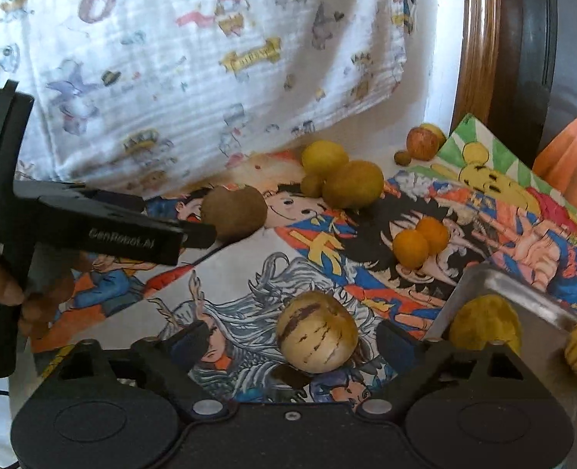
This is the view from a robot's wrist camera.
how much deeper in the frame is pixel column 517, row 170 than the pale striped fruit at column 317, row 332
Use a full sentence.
The range offset of pixel column 517, row 170 beyond the pale striped fruit at column 317, row 332 is 27.8 cm.
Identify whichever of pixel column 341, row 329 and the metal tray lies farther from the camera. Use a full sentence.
Of pixel column 341, row 329 and the metal tray, the more remote from the camera is the metal tray.
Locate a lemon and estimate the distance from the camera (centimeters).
column 324, row 156, 35.7 cm
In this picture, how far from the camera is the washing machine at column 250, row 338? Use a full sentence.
I'd need a view that shows the washing machine, and this one doesn't.
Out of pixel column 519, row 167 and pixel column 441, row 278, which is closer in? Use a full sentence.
Between pixel column 519, row 167 and pixel column 441, row 278, the one that comes first in depth is pixel column 441, row 278.
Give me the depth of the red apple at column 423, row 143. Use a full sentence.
The distance from the camera to the red apple at column 423, row 143 comes out to 45.2 cm.
